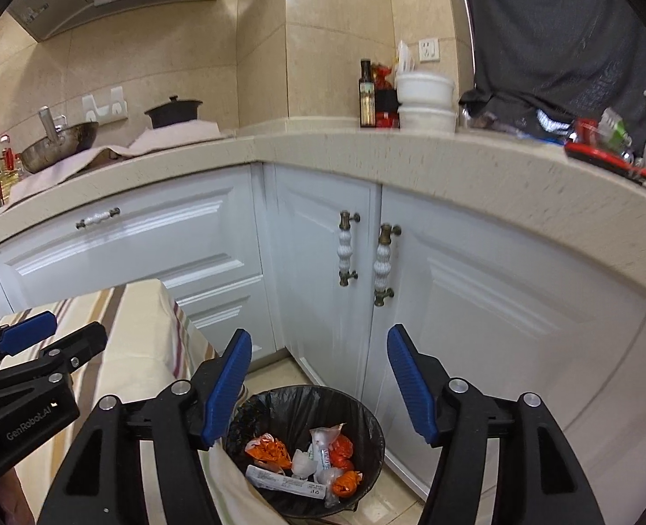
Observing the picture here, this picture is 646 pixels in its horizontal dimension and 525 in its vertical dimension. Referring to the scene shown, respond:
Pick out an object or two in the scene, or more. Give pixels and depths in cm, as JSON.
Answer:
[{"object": "black liner", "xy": [306, 404], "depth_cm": 47.6}, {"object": "long white packet", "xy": [297, 455], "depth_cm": 40.6}, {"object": "beige L-shaped countertop", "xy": [403, 155], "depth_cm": 24.9}]

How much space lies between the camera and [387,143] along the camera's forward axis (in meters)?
0.262

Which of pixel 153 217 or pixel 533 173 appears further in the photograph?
pixel 153 217

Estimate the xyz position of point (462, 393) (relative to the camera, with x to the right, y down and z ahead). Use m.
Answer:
(0.044, 0.041, 0.069)

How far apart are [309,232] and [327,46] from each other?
61.6 centimetres

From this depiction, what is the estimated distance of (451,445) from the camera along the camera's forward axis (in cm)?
5.2

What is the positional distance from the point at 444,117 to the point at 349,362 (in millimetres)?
669

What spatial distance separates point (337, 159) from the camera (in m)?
0.344

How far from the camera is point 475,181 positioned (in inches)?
7.56

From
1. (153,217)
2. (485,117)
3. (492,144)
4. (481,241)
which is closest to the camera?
(492,144)

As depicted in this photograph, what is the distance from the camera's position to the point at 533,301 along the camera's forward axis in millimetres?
192

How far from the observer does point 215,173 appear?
1.887ft

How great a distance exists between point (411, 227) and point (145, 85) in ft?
3.774

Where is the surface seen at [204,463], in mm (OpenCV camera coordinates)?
(-136, 233, 228)

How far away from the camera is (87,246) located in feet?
1.469

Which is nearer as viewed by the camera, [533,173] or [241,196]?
[533,173]

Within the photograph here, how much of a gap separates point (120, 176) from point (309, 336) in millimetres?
602

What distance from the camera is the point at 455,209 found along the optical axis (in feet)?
0.812
